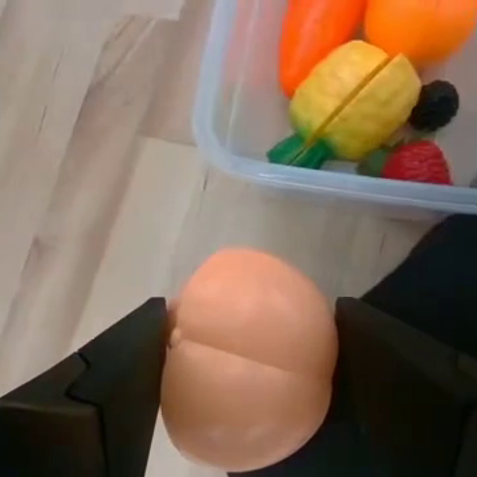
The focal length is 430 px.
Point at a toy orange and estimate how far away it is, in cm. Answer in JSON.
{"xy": [423, 28], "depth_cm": 19.0}
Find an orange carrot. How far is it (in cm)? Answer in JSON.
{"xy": [322, 21], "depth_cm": 20.7}
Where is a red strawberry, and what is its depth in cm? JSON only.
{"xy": [416, 164], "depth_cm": 19.3}
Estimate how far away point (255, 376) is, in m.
0.09
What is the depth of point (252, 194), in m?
0.24
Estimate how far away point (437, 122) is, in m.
0.21
